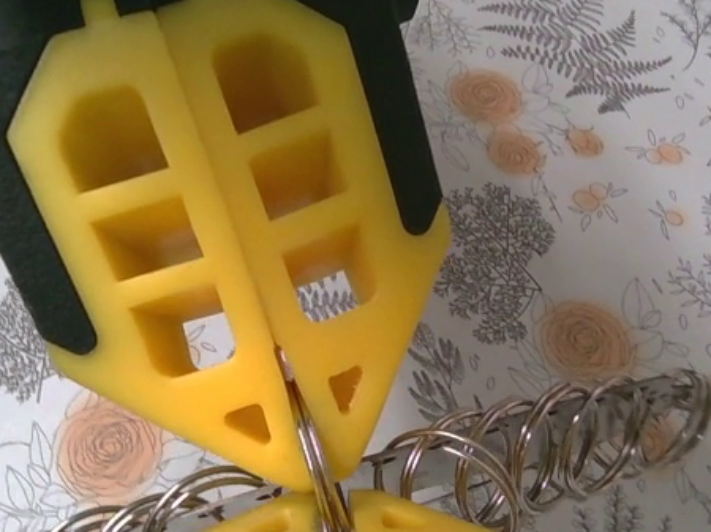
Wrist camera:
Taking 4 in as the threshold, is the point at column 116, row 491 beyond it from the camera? yes
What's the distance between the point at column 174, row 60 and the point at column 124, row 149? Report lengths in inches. Estimated: 0.6 in.
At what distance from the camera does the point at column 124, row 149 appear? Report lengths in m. I'd estimate 0.078 m.
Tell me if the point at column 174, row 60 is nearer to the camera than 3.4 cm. no
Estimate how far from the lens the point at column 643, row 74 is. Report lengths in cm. Maybe 35.9 cm.
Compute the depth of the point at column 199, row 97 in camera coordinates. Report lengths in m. The depth is 0.071 m.
